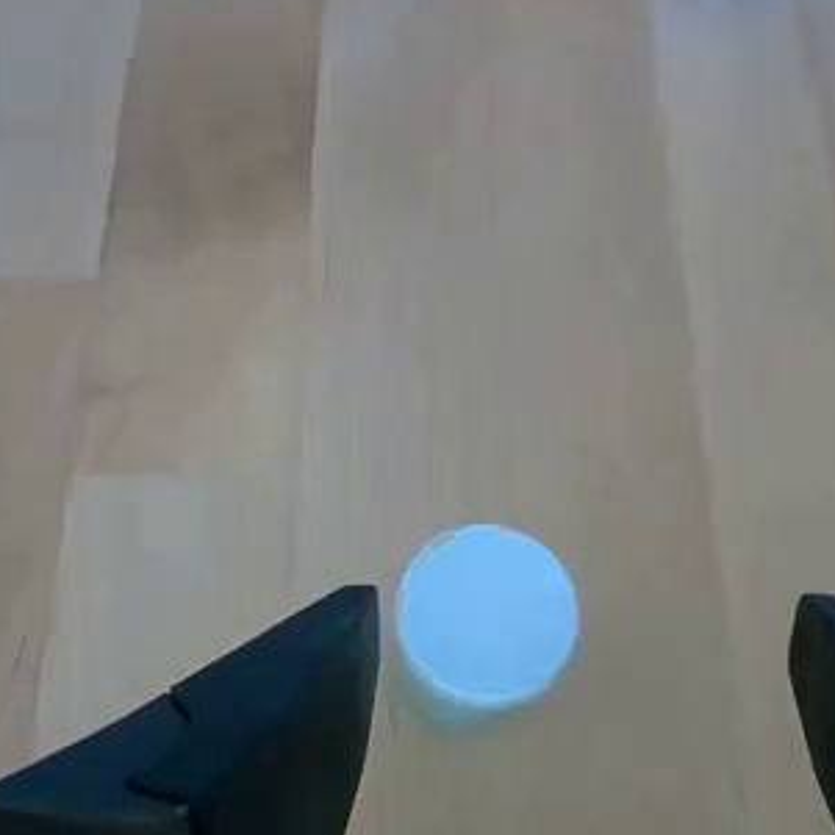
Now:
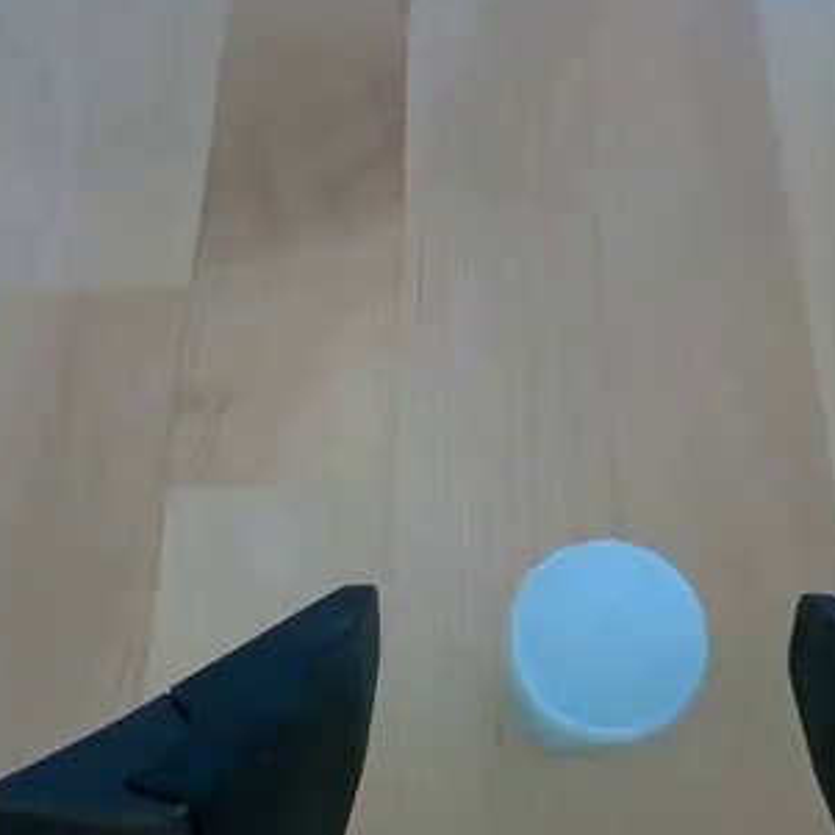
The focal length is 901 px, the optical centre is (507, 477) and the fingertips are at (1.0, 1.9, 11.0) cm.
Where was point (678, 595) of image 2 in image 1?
[552, 576]
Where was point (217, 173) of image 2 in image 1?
[125, 169]
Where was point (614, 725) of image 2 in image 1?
[491, 694]
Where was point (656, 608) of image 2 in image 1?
[532, 588]
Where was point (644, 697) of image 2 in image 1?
[518, 668]
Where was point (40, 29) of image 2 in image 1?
out of view
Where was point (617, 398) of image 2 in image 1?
[506, 394]
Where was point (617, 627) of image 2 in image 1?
[495, 603]
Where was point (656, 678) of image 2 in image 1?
[529, 654]
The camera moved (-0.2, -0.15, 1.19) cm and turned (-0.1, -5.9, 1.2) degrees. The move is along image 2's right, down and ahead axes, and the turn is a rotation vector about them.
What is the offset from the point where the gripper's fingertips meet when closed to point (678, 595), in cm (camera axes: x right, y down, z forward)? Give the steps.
Match in image 1: (552, 576)
Lens distortion: small
Without the rotation = (552, 576) rotated by (0.1, 5.9, -1.2) degrees = (648, 574)
Disparity in x = 648 - 678 = -30 px
Pixels from centre = 648 - 507 = 141 px
Depth = (focal length * move right - pixels from centre * move ahead) / disparity = (901 * (-0.2) - 141 * 1.19) / (-30) = (-180.2 - 167.79) / (-30) = -347.99 / (-30) = 11.6 cm
Right of the camera = (x - centre x) * depth / focal length = (678 - 507) * 11.6 / 901 = 2.2 cm
Down from the camera = (y - centre y) * depth / focal length = (595 - 477) * 11.6 / 901 = 1.5 cm
Offset = (right, down, depth) - fingertips = (2.2, 1.5, 11.6) - (1.0, 1.9, 11.0) = (1.2, -0.4, 0.6) cm
Between the fingers? maybe
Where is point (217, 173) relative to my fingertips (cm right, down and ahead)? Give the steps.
Match in image 1: (125, 169)
Lens distortion: small, but the shift is too small to rely on once the turn is undone
Depth ~ 21.7 cm
Right of the camera = (x - centre x) * depth / focal length = (217 - 507) * 21.7 / 901 = -7.0 cm
Down from the camera = (y - centre y) * depth / focal length = (173 - 477) * 21.7 / 901 = -7.3 cm
Offset = (right, down, depth) - fingertips = (-7.0, -7.3, 21.7) - (1.0, 1.9, 11.0) = (-8.0, -9.2, 10.7) cm
Between the fingers? no
